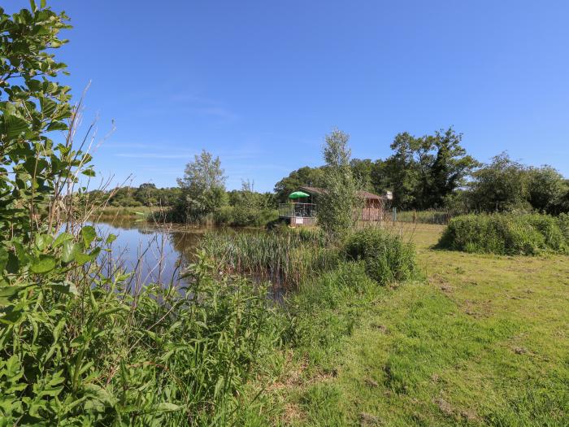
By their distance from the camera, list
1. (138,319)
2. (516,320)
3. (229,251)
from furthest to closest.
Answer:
(229,251) → (516,320) → (138,319)

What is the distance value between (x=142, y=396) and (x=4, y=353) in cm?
79

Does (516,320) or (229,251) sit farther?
(229,251)

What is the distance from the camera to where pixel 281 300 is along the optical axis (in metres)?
7.52

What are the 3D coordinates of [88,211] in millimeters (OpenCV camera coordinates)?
(-1357, -11, 2012)

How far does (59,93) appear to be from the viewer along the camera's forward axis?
177cm

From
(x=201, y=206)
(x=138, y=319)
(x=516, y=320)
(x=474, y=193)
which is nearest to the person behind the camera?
(x=138, y=319)

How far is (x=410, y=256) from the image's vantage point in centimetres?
730

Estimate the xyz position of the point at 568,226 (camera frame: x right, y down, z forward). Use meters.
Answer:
(10.07, 0.46, 10.32)

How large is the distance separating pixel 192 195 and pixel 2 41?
38.4 m

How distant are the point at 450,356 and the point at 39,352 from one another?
414 cm

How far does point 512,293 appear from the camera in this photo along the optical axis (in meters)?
6.00

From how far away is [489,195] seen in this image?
2578 centimetres

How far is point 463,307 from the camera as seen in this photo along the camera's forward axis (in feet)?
17.5

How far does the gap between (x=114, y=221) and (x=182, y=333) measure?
115 centimetres

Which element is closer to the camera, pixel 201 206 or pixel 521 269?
pixel 521 269

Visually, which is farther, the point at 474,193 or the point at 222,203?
the point at 222,203

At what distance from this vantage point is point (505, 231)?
10203mm

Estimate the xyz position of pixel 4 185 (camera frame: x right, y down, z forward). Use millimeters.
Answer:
(-1325, -135, 1377)

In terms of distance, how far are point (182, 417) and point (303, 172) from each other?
70.6 metres

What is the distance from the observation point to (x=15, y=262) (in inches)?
40.1

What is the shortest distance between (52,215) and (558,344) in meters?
5.62

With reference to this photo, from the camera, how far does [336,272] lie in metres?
7.13
